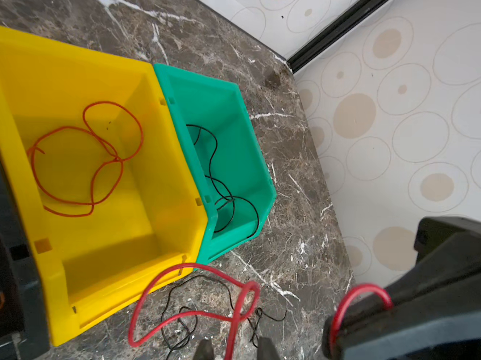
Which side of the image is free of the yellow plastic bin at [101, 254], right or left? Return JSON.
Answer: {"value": "right"}
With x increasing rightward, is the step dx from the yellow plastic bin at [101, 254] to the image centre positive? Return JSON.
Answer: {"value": "yes"}
